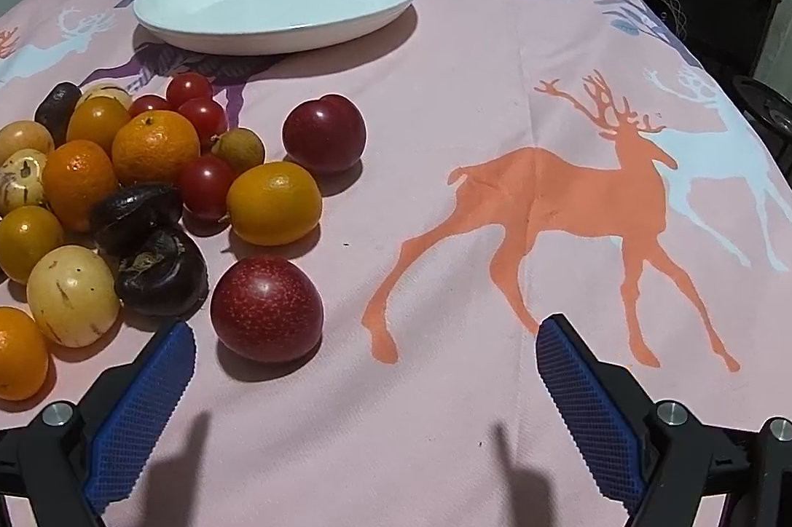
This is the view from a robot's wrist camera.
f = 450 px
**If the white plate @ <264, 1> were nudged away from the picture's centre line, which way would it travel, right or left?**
Left

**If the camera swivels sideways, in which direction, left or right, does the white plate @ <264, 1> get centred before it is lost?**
Left

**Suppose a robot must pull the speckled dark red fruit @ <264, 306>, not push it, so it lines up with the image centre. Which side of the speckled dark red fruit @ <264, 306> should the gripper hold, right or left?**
Right

